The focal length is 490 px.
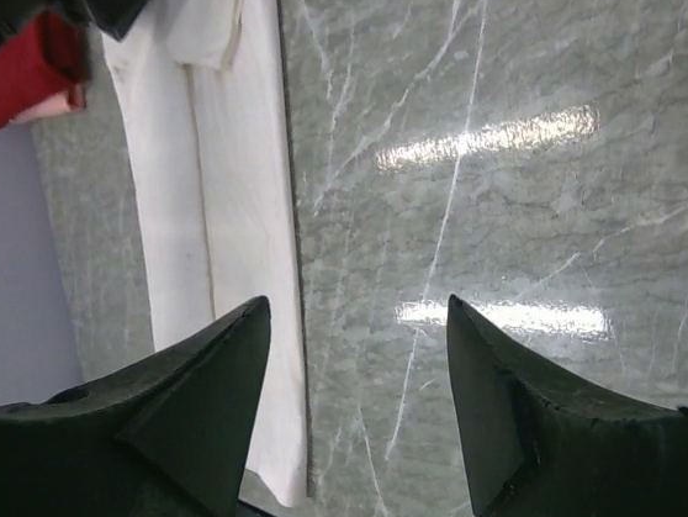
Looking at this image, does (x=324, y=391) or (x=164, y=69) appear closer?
(x=324, y=391)

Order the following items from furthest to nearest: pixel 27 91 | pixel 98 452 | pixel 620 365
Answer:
pixel 27 91 → pixel 620 365 → pixel 98 452

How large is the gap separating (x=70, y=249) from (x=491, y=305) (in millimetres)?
651

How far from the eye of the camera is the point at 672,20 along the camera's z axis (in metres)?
0.210

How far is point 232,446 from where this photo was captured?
4.43 inches

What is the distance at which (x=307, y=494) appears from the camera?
0.460 m

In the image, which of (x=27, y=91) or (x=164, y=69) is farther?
(x=27, y=91)

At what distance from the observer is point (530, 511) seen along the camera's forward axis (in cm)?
6.8

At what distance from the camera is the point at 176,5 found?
1.473 feet

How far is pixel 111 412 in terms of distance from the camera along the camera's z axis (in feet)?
0.218

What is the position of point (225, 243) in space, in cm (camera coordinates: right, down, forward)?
(-11.2, -1.4, 46.5)

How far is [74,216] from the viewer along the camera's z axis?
693 millimetres

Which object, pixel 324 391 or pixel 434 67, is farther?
pixel 324 391

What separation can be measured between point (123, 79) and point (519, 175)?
439mm

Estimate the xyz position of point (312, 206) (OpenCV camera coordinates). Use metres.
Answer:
(-0.024, -0.041, 0.383)

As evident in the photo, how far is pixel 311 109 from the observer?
14.39 inches

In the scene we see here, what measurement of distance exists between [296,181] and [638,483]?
14.24 inches

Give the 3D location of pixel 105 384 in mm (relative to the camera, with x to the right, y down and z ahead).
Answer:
(-41, 21, 85)

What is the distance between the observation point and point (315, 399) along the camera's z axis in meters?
0.427

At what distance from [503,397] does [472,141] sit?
0.762ft

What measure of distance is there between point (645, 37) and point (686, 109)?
39 millimetres

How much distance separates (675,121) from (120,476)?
0.257m

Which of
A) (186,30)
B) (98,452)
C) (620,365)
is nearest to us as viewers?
(98,452)
